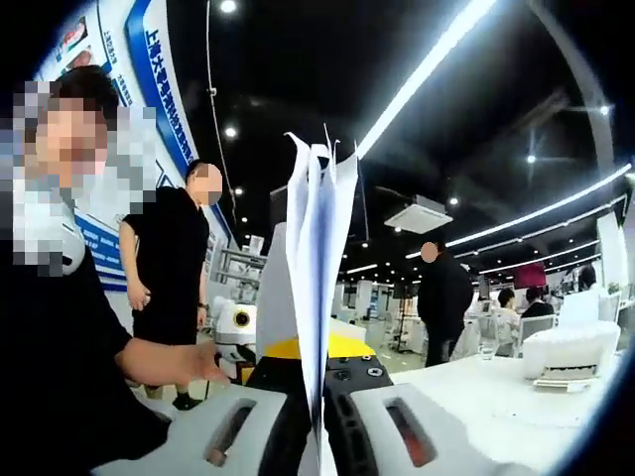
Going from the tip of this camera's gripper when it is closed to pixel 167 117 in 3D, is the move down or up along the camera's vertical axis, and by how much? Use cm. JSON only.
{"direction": "up", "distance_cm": 117.8}

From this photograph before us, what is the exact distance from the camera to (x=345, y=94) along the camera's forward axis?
1.790 metres

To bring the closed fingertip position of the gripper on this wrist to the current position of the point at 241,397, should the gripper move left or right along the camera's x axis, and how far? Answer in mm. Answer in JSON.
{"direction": "left", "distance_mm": 36}

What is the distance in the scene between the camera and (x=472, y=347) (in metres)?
2.191

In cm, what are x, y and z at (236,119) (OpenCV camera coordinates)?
(-104.0, -156.2, 220.5)

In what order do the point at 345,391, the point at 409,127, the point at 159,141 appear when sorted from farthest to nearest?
the point at 409,127 > the point at 159,141 > the point at 345,391

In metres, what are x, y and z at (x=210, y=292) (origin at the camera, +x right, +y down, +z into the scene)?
(-1.508, 0.715, 2.616)

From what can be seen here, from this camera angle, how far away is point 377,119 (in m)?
1.579

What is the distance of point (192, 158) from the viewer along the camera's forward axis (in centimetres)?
217.9

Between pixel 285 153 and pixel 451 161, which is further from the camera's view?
pixel 285 153

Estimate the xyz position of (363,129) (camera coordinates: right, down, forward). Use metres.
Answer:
(0.542, -1.330, 2.190)

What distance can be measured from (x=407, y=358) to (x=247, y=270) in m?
4.107

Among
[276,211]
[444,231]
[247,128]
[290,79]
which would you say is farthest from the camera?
[444,231]

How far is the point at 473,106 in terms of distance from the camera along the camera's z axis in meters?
1.380

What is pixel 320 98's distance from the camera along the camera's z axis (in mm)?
1884

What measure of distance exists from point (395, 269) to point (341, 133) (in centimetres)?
375.9

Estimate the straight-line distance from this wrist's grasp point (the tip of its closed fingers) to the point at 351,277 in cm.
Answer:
491.5

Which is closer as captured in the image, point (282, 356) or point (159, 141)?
point (282, 356)

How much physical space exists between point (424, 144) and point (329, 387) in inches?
108.53

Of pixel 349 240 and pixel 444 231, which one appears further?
pixel 444 231

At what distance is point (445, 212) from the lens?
9.686 feet

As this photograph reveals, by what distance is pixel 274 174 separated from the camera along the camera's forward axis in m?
3.290

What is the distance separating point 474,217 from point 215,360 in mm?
4405

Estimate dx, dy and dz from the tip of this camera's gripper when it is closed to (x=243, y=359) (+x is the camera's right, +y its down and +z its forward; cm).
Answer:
(-10.7, 9.7, 9.9)

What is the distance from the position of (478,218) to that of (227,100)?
4.581 meters

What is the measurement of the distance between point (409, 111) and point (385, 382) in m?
2.446

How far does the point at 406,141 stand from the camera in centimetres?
218.2
